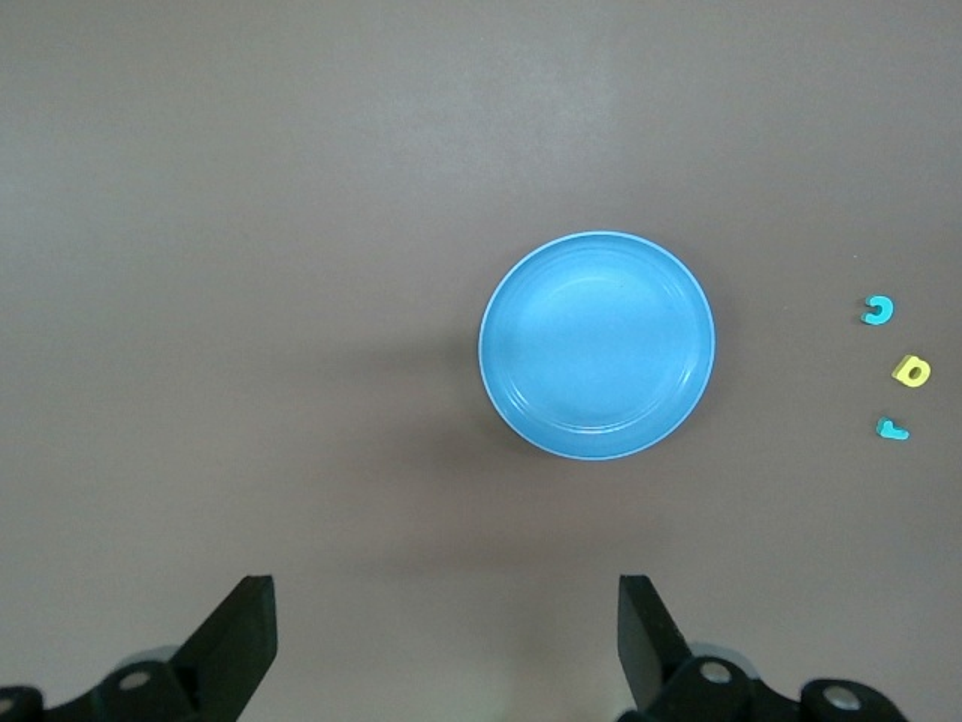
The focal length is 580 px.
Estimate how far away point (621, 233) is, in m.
0.46
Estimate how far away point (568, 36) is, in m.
0.45
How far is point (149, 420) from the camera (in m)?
0.54
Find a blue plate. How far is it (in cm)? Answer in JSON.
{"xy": [595, 345], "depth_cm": 50.8}
